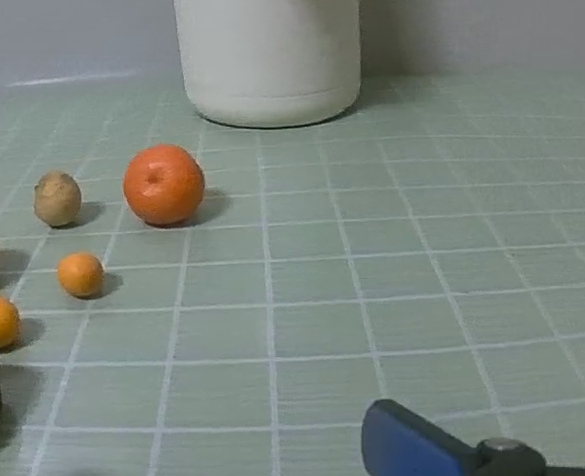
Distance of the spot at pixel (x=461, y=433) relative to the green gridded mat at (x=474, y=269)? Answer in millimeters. 96
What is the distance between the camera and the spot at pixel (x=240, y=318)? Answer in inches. 9.5
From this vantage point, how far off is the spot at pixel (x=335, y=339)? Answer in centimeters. 22.9
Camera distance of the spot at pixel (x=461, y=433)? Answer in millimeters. 187
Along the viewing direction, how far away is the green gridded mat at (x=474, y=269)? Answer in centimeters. 26.8
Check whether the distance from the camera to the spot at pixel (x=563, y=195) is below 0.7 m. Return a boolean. True
